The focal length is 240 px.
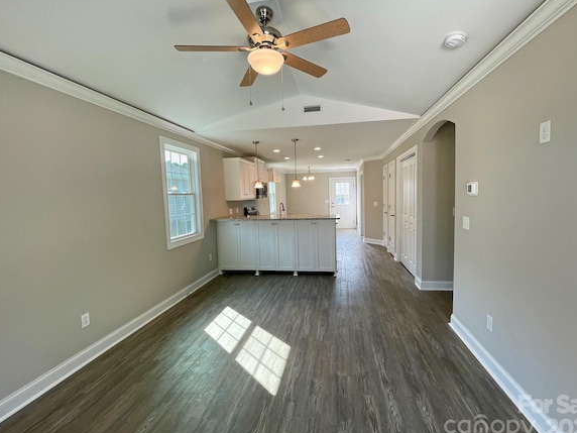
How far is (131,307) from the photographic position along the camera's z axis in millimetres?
2848

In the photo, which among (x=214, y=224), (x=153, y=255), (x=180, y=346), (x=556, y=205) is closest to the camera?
(x=556, y=205)

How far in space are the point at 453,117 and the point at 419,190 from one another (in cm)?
129

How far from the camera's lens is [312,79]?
2868 millimetres

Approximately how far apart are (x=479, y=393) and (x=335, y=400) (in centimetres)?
107

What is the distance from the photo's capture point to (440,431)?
149 centimetres

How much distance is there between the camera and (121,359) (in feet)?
7.78

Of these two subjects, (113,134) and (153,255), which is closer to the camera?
(113,134)

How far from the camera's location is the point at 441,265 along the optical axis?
3493mm

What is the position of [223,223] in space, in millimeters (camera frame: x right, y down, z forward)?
(-1219, 121, 4683)

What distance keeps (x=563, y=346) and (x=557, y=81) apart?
1496 millimetres

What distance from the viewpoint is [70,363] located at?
2.22m

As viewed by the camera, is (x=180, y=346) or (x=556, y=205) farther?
(x=180, y=346)

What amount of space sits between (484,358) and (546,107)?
1969mm

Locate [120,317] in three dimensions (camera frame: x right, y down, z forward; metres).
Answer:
(-1.79, 1.07, 2.72)

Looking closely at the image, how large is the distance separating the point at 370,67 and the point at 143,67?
2.14 meters

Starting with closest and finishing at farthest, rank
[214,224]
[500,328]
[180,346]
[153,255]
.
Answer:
1. [500,328]
2. [180,346]
3. [153,255]
4. [214,224]

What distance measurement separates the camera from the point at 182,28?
1928mm

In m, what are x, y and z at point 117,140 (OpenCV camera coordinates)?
(-1.82, -0.82, 2.67)

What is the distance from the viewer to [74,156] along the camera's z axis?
2.24 metres

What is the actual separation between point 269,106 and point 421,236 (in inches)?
117

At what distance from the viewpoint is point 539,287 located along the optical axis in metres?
1.46

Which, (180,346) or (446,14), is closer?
(446,14)
